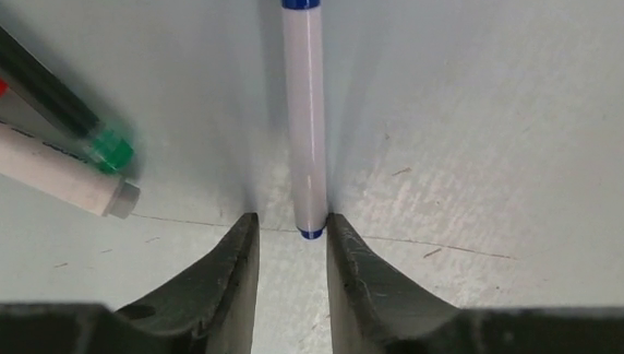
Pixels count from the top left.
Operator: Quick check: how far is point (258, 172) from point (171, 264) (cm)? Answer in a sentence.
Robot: The 3D distance between point (258, 172) and point (171, 264) comes to 5.0 cm.
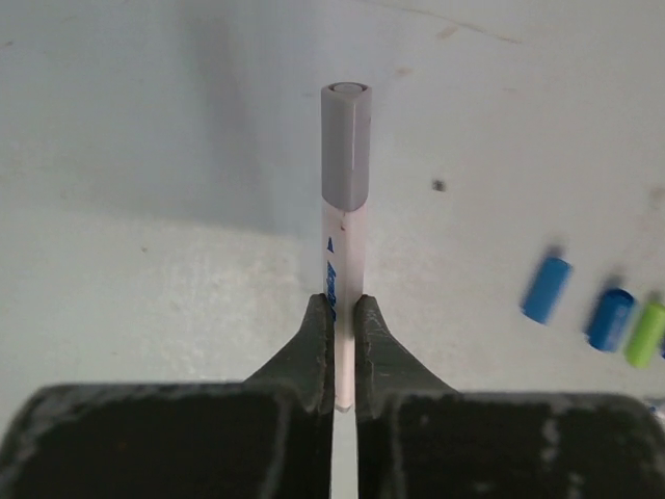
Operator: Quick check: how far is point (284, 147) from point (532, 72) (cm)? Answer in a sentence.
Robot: The 3D distance between point (284, 147) and point (532, 72) comes to 9.4 cm.
